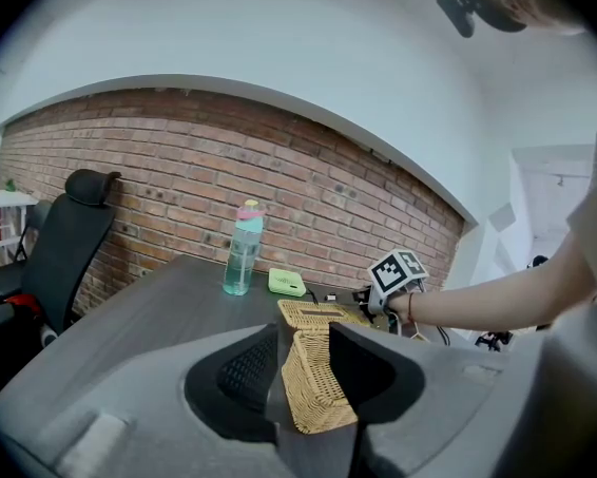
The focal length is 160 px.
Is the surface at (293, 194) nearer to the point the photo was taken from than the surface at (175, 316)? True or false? False.
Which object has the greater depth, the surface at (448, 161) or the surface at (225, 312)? The surface at (448, 161).
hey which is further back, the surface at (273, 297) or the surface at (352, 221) The surface at (352, 221).
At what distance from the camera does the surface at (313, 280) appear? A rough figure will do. 728mm.
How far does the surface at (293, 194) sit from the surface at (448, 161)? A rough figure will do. 893mm.
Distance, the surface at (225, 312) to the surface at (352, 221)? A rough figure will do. 631mm.
